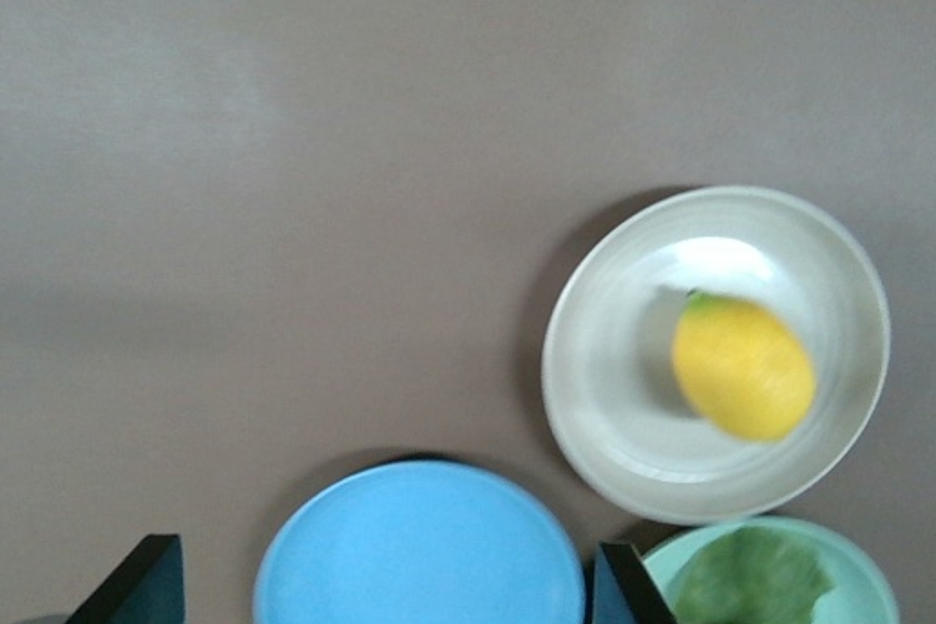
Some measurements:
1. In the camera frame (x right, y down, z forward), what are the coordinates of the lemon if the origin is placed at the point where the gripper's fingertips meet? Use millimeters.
(170, -30, 195)
